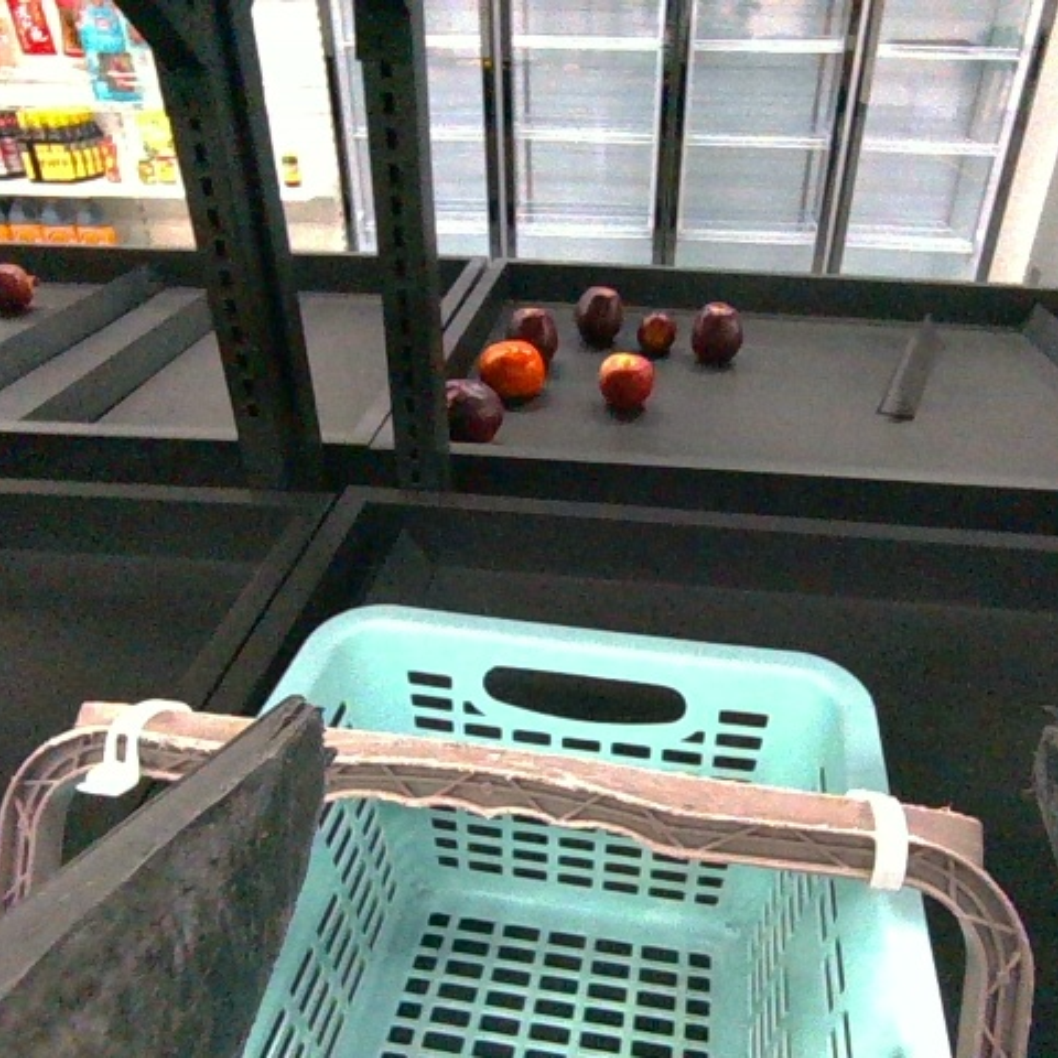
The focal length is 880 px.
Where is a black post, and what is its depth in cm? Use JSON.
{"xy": [393, 122], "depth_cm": 66.4}
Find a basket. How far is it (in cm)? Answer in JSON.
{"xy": [452, 931], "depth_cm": 51.1}
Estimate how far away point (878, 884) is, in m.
0.212
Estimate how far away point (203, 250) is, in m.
0.733
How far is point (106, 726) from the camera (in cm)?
24.6
